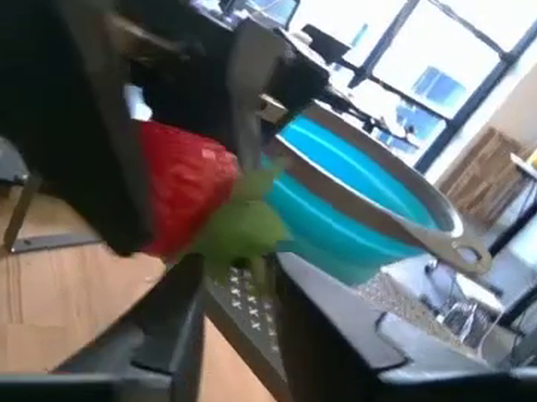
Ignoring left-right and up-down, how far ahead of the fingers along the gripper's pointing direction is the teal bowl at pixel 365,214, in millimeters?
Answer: 148 millimeters
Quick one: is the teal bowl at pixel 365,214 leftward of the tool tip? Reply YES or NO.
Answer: NO
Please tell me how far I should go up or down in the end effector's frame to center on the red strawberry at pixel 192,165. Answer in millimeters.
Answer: 22 millimeters up
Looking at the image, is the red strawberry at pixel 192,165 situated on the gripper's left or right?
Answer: Left
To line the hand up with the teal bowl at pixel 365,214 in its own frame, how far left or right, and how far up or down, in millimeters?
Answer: 81 millimeters right; 53 millimeters down
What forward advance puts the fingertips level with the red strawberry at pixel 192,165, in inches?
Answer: 0.3 inches
